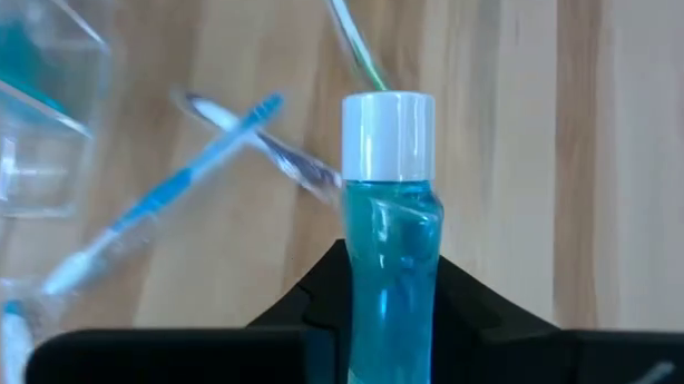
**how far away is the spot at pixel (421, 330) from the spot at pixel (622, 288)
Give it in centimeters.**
22.4 centimeters

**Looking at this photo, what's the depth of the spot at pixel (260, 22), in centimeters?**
26.9 centimeters

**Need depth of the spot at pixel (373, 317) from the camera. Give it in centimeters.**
8.0 centimeters

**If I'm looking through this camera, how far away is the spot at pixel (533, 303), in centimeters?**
23.0 centimeters

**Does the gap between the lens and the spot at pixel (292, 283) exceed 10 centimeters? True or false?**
true

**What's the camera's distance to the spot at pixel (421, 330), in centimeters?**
8.3 centimeters

